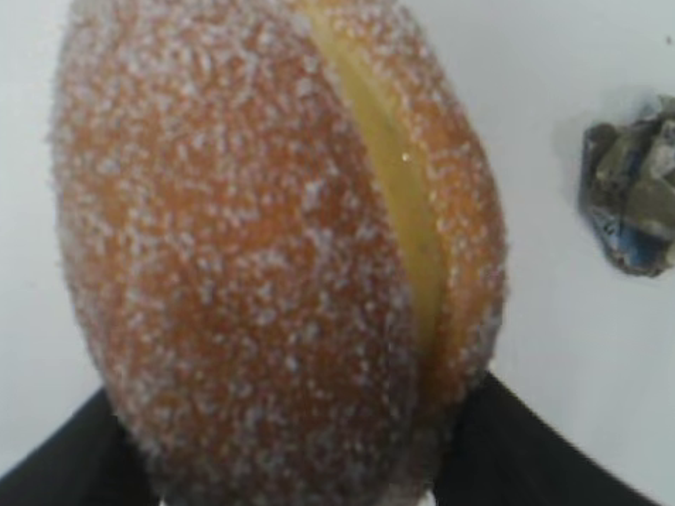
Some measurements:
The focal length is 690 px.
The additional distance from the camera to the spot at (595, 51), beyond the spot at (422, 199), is 5.8 centimetres.
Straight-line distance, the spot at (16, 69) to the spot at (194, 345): 8.6 centimetres.
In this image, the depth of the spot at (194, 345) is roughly 8.1 centimetres.
